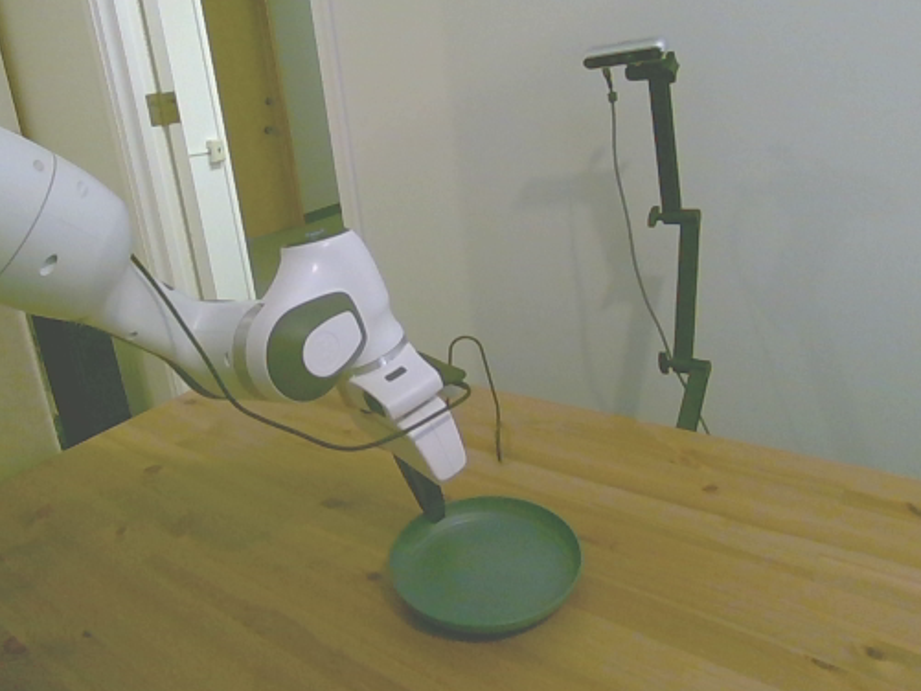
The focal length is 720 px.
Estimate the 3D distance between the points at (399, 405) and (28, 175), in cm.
36.6
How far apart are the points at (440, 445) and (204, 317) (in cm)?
25.4
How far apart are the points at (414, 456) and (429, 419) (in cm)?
5.5
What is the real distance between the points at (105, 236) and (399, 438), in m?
0.362
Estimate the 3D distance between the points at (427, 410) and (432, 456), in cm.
4.2
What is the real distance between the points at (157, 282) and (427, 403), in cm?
27.4
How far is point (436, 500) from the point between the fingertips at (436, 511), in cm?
2.3
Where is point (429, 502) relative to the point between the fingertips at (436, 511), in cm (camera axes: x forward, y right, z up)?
-2.1, -0.9, 1.7
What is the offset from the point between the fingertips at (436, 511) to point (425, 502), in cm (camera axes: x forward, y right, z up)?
-2.3, -1.3, 1.8
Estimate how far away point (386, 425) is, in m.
0.739
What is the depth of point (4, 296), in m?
0.470
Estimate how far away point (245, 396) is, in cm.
65.8
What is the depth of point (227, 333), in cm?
64.9
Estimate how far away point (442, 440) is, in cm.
67.2
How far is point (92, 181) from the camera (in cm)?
49.6
